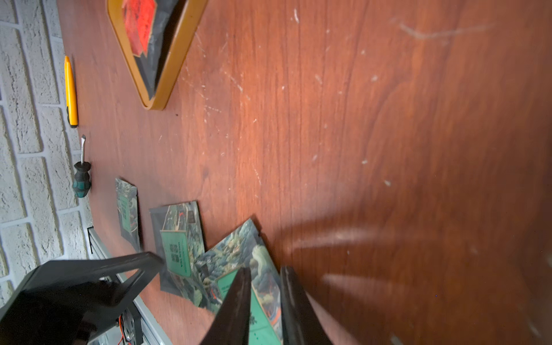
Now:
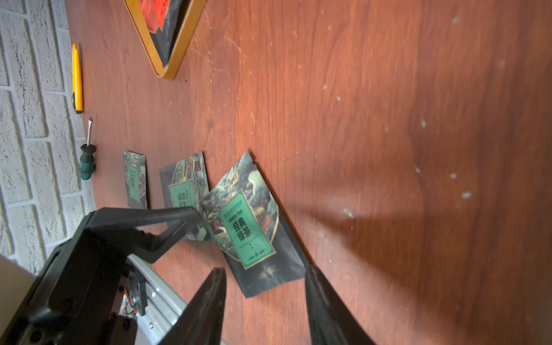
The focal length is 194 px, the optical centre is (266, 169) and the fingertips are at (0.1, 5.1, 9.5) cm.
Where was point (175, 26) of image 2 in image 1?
[160, 54]
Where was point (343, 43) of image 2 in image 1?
[398, 103]
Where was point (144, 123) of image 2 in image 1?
[134, 152]
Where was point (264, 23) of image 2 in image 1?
[273, 58]
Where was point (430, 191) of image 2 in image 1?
out of view
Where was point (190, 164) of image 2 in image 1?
[183, 212]
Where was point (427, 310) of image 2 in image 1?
out of view
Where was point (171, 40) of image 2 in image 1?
[157, 69]
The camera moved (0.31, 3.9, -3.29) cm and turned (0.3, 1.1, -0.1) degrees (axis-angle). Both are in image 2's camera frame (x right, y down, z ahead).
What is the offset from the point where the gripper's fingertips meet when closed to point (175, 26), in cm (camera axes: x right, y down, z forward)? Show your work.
In image 1: (160, 54)
Lens distortion: small, but non-square pixels can throw off triangulation
Estimated depth ≈ 15.7 cm
Right of the camera ≈ -7.4 cm
Down from the camera ≈ -10.8 cm
Offset = (right, down, depth) − fingertips = (-7.4, -10.8, 15.7) − (0.1, 5.1, 9.5) = (-7.5, -15.9, 6.2) cm
Would the fingertips close on that exact spot? no
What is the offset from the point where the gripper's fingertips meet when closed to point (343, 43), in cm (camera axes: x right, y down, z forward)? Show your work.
In image 1: (398, 103)
Lens distortion: small, but non-square pixels can throw off triangulation
Estimated depth ≈ 9.6 cm
Right of the camera ≈ 3.8 cm
Down from the camera ≈ -5.8 cm
Offset = (right, down, depth) − fingertips = (3.8, -5.8, 9.6) − (0.1, 5.1, 9.5) = (3.7, -10.9, 0.1) cm
Would the fingertips close on that exact spot? no
